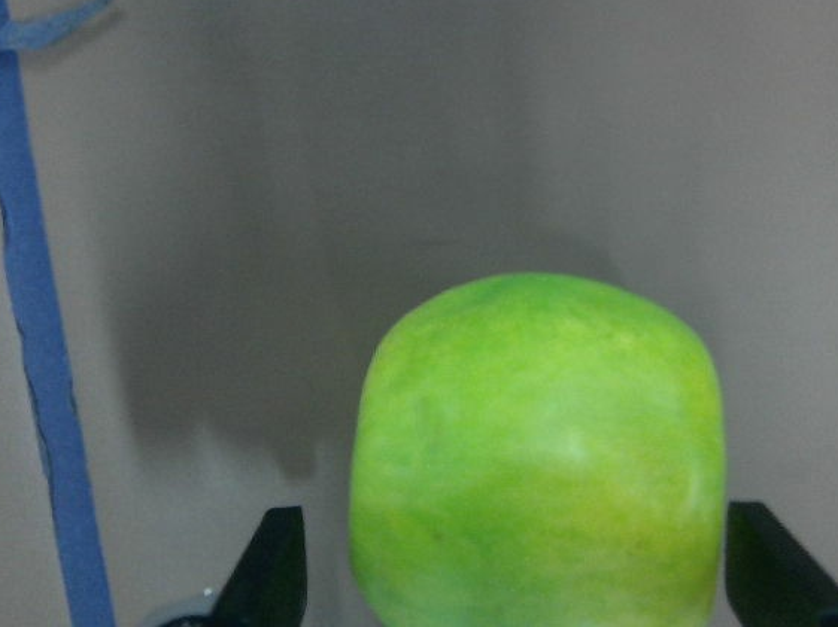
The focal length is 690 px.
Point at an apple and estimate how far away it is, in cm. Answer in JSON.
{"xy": [537, 463], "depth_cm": 13.4}
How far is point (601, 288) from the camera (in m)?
0.157
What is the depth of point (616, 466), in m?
0.136
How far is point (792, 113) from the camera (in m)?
0.198
